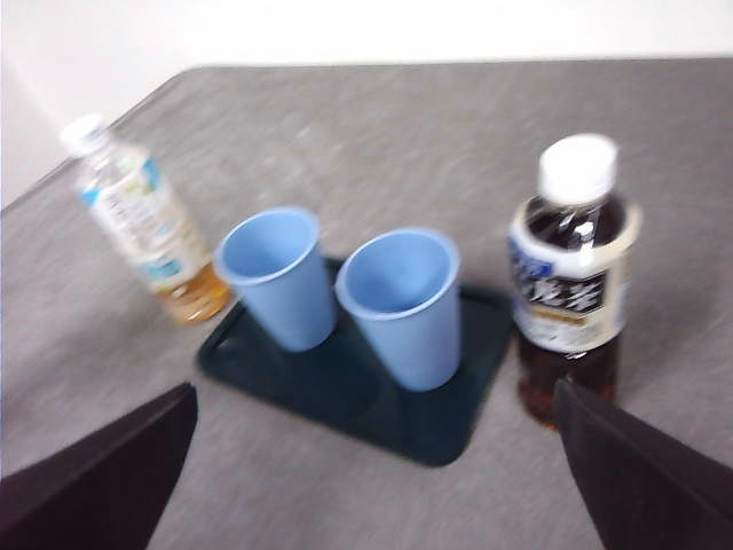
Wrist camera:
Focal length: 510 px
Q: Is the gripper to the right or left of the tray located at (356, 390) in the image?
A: right
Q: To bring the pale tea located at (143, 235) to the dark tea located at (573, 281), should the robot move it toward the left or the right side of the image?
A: right
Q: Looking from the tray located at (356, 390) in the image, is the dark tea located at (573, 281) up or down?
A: up
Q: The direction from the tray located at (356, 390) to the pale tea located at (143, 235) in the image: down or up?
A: up
